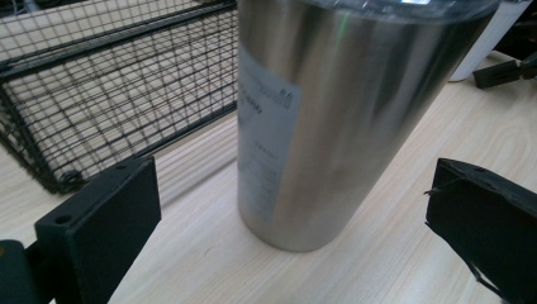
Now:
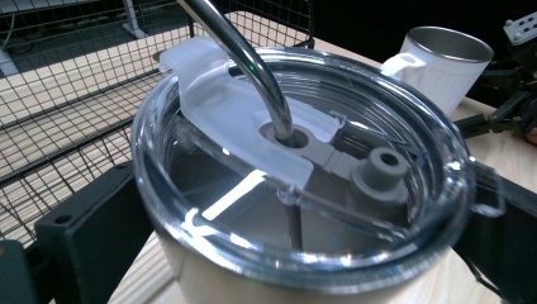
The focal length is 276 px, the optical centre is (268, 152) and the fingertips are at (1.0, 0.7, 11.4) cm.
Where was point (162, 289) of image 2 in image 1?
[210, 176]
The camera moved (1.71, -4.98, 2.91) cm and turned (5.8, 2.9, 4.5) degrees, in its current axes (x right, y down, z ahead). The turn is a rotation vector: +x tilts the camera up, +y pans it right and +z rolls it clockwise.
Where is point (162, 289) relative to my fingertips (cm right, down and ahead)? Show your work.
Same point in image 1: (210, 176)
Lens distortion: small
Without the rotation = (210, 176) rotated by (-5.8, -2.9, -4.5) degrees = (197, 210)
Parallax in y = 210 - 289 = -79 px
Pixels from centre = 210 - 152 = 58 px
Depth = (focal length * move down - pixels from centre * move ahead) / parallax = (276 * (-4.98) - 58 * 2.91) / (-79) = (-1374.48 - 168.78) / (-79) = -1543.26 / (-79) = 19.5 cm
Right of the camera ~ -7.6 cm
Down from the camera ~ 9.8 cm
From the fingertips = (right, down, depth) - fingertips = (-7.6, 9.8, 19.5) - (1.0, 0.7, 11.4) = (-8.6, 9.1, 8.1) cm
Between the fingers? no
